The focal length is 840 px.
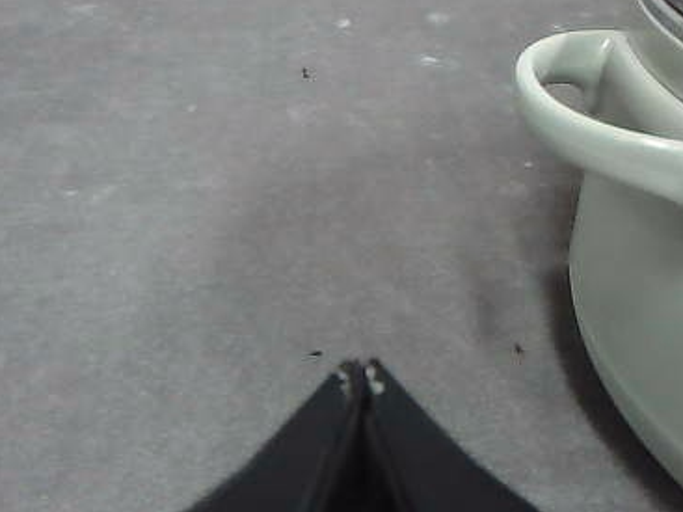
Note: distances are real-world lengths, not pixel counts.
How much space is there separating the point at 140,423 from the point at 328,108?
0.779 ft

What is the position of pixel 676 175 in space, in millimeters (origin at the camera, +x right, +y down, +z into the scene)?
(71, -17, 177)

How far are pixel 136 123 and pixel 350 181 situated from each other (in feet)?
0.436

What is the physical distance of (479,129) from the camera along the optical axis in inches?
17.48

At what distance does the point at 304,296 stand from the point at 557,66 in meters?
0.150

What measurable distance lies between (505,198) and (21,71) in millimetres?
314

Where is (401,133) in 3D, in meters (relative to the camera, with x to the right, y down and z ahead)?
(0.032, -0.065, 0.444)

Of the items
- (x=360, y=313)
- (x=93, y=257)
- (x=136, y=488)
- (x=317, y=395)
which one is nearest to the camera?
(x=317, y=395)

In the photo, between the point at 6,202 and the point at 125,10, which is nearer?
the point at 6,202

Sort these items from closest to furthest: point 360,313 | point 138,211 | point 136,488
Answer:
1. point 136,488
2. point 360,313
3. point 138,211

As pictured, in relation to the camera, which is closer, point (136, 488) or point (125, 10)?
point (136, 488)

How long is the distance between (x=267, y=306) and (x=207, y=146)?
13.6 cm

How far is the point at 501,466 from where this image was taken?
0.876 feet

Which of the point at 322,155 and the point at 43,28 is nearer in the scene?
the point at 322,155

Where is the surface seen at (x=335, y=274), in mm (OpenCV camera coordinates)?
(-2, 8, 347)

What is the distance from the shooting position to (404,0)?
1.986 ft

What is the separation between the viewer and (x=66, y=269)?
13.97 inches

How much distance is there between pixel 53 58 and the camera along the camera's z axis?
0.535 metres

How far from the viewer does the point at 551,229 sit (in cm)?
36.8

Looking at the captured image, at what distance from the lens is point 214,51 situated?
0.537 m

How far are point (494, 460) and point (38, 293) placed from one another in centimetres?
19.1

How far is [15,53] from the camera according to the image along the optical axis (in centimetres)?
54.2

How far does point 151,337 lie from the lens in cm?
31.9
